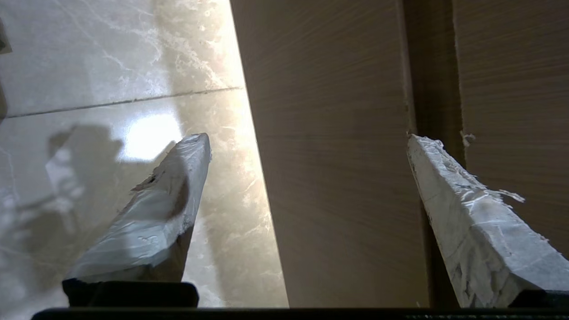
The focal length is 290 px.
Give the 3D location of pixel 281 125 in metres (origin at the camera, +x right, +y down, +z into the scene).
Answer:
(-0.003, -0.038, 0.324)

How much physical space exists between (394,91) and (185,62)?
47.4 cm

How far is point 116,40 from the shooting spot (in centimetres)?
49.5

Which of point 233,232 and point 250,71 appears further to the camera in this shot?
point 233,232

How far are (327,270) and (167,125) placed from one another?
395 mm

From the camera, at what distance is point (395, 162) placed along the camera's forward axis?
194mm

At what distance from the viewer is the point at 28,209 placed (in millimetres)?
453

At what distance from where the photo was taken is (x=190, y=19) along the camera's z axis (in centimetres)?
55.0

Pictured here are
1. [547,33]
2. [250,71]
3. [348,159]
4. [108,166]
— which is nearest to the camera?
[547,33]

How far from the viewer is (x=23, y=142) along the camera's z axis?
1.471ft

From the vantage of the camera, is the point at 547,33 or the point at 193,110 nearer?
the point at 547,33

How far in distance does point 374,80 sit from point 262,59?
0.168m

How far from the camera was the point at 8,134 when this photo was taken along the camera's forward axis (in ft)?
1.446

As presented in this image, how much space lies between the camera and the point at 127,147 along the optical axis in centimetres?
51.1

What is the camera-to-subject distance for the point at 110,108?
49.7 centimetres

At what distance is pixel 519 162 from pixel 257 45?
0.274 m

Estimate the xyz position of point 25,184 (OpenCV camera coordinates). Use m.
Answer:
(-0.406, 0.039, 0.451)

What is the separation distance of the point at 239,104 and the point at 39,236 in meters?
0.410

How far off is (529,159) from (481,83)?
0.040 m

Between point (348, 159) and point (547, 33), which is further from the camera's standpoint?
point (348, 159)

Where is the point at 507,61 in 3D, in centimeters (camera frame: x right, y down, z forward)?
(9.6, -4.2, 12.2)

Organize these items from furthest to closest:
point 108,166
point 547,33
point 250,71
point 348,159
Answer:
point 108,166 > point 250,71 > point 348,159 > point 547,33

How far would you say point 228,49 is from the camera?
1.925ft
